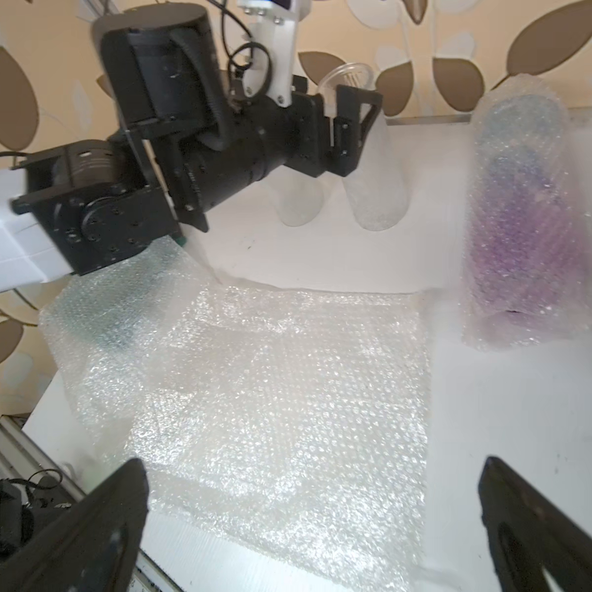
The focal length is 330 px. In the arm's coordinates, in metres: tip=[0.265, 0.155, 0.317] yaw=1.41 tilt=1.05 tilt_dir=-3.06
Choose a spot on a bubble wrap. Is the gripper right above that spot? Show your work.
Bubble wrap: pixel (262, 391)
Where the gripper would land: (419, 499)
Error right in the picture ~ -0.188 m
Error up in the picture ~ 0.118 m
Picture right, in the arm's axes = (cos(yaw), sin(yaw)) = (cos(1.41), sin(1.41)) = (0.160, 0.987)
Picture up, in the arm's axes = (-sin(yaw), cos(yaw)) = (-0.987, 0.160)
Move = error right * picture right + error up * picture up = -0.188 * (0.160, 0.987) + 0.118 * (-0.987, 0.160) = (-0.147, -0.167) m
New position = tip + move = (0.265, 0.155) + (-0.147, -0.167) = (0.118, -0.012) m
Distance to move = sqrt((-0.147)**2 + (-0.167)**2) = 0.222 m
Lined up (within 0.02 m)? 0.222 >= 0.02, so no
